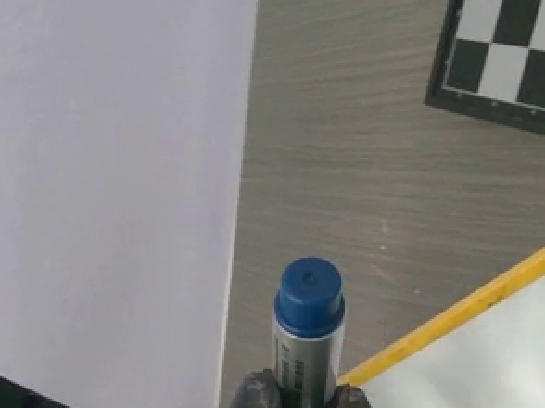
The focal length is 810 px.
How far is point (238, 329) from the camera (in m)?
0.853
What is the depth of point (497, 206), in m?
0.565
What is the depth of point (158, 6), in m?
0.833
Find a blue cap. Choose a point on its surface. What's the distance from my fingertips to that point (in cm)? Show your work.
Where the fingertips would meet: pixel (311, 394), depth ≈ 14.9 cm
Blue cap: pixel (306, 306), depth ≈ 11.1 cm
Ahead = object depth − fingertip depth = 11.1 − 14.9 = -3.8 cm
Right of the fingertips ≈ 0.0 cm
Down from the fingertips ≈ -1.7 cm
Straight-line distance = √(ahead² + right² + down²) = √((-3.8)² + 0.0² + (-1.7)²) = 4.2 cm
